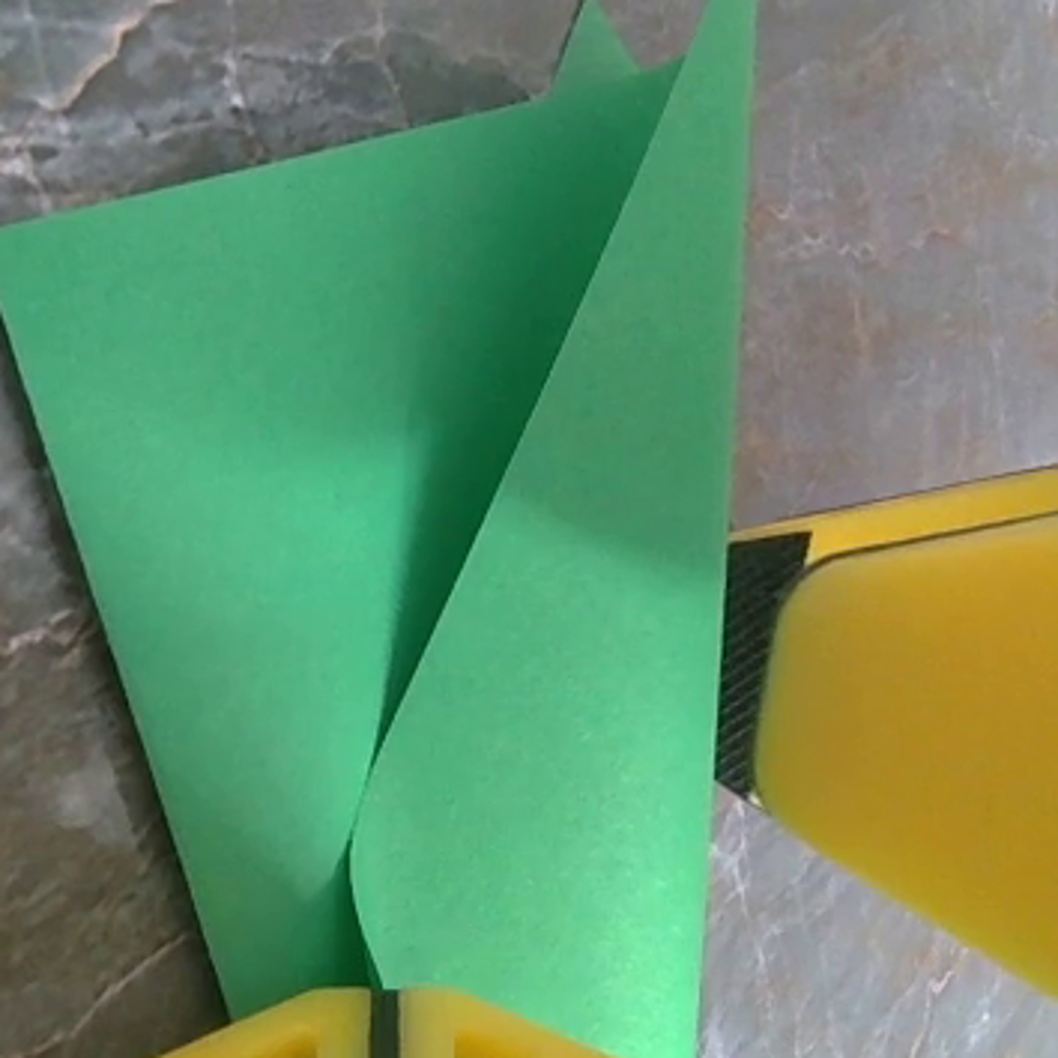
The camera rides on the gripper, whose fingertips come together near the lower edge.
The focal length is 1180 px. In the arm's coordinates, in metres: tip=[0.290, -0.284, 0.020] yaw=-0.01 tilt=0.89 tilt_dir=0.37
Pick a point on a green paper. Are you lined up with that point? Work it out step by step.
Green paper: pixel (413, 557)
Going straight down, the gripper lands at: (302, 1015)
Gap right in the image ≈ 0.010 m
Gap up in the image ≈ 0.038 m
Image right, in the arm's axes = (cos(yaw), sin(yaw)) = (cos(-0.01), sin(-0.01)) = (1.000, -0.010)
Image up, in the arm's axes = (-sin(yaw), cos(yaw)) = (0.010, 1.000)
Move = gap right × image right + gap up × image up = 0.010 × (1.000, -0.010) + 0.038 × (0.010, 1.000) = (0.010, 0.038) m
Goal = tip + move = (0.290, -0.284) + (0.010, 0.038) = (0.300, -0.246) m
Distance to move = √(0.010² + 0.038²) = 0.039 m
Lined up (within 0.02 m)? 0.039 ≥ 0.02, so no
